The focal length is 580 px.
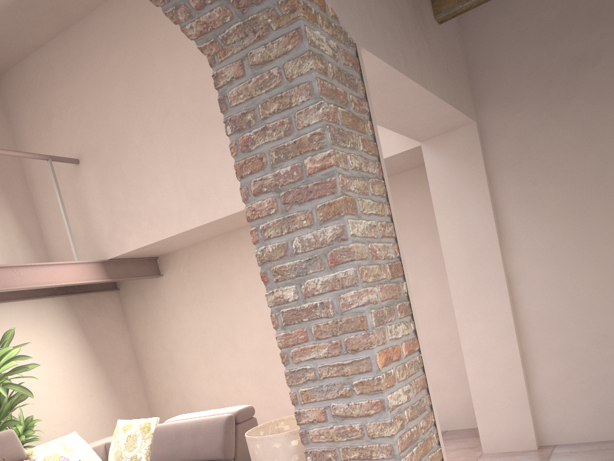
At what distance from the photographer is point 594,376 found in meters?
3.70

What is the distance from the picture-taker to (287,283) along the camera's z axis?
216 centimetres

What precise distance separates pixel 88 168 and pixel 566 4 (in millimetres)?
4237

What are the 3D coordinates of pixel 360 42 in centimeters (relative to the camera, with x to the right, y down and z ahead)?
(21, -70, 253)

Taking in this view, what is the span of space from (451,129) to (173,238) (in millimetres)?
2761

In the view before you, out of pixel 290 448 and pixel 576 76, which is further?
pixel 576 76

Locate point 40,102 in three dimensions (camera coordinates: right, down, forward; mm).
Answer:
(-2561, -1169, 6263)

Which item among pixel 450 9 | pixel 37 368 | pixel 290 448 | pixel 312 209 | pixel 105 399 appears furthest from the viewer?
pixel 105 399

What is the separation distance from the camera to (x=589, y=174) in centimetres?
379

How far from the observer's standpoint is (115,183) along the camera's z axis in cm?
581

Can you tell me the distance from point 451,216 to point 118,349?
165 inches

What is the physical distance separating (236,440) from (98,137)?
3.22 metres

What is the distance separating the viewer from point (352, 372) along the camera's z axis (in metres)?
2.02

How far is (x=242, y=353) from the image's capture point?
596 cm

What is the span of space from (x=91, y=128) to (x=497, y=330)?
4.15 m

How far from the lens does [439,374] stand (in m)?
4.92

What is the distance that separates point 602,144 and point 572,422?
1.78 meters

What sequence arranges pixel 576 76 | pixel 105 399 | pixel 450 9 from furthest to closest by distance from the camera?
pixel 105 399, pixel 576 76, pixel 450 9

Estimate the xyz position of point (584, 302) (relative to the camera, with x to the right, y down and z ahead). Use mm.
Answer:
(1808, 450, 3763)

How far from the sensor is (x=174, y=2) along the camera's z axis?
2.14 m

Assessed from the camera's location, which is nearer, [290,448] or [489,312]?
[290,448]

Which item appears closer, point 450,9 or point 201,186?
point 450,9

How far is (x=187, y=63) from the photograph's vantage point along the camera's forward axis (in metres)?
5.36
